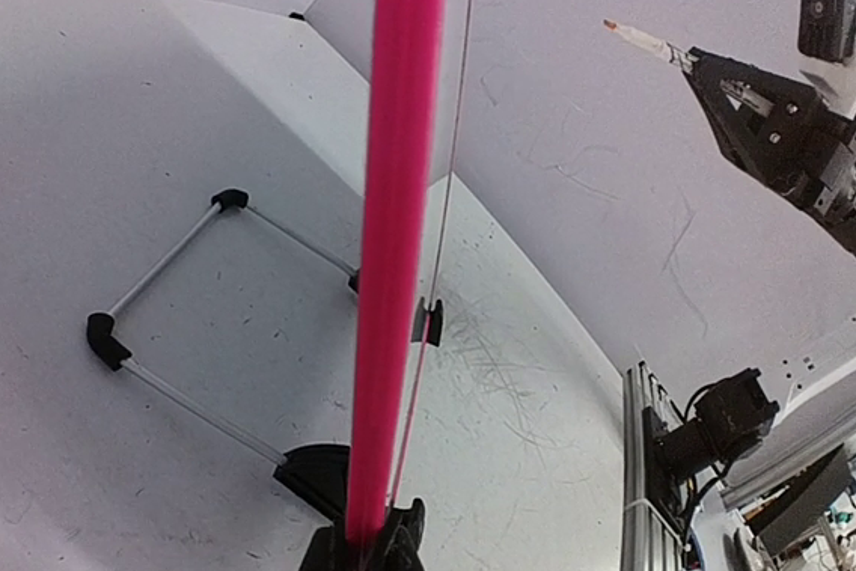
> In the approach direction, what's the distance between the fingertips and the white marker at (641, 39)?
0.199 m.
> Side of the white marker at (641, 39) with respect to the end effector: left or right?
Right.
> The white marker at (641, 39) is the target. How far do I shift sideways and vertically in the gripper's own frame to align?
0.147 m to the right, 0.107 m up.
